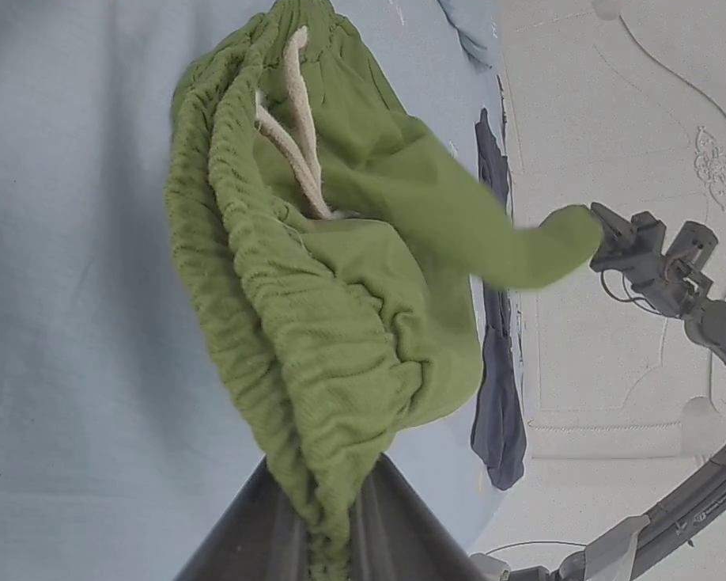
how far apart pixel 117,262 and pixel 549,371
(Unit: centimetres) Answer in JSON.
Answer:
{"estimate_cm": 102.0}
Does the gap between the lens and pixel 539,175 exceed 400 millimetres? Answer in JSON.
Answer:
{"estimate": true}
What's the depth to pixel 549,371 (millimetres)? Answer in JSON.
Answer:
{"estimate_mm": 968}
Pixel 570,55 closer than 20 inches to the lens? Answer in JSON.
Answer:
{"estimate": false}
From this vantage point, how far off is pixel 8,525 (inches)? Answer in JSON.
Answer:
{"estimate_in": 3.5}
